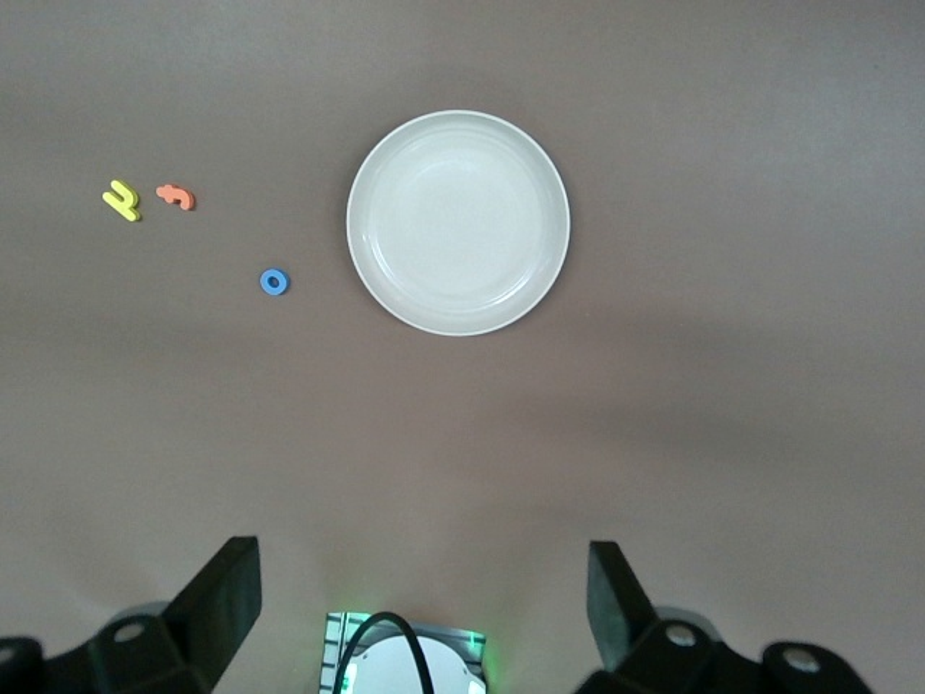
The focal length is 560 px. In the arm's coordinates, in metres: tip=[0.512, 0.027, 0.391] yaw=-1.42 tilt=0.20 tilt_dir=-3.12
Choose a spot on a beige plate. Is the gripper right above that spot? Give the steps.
Beige plate: at (458, 221)
Spot straight below the gripper: (461, 285)
Error right in the image ≈ -0.001 m
Error up in the image ≈ 0.060 m
Image right, in the arm's axes = (cos(yaw), sin(yaw)) = (cos(-1.42), sin(-1.42)) = (0.150, -0.989)
Image up, in the arm's axes = (-sin(yaw), cos(yaw)) = (0.989, 0.150)
Move = error right × image right + error up × image up = -0.001 × (0.150, -0.989) + 0.060 × (0.989, 0.150) = (0.059, 0.010) m
Target = tip + move = (0.512, 0.027) + (0.059, 0.010) = (0.571, 0.037) m
Distance to move = √(0.059² + 0.010²) = 0.060 m
Lined up (within 0.02 m)? 0.060 ≥ 0.02, so no
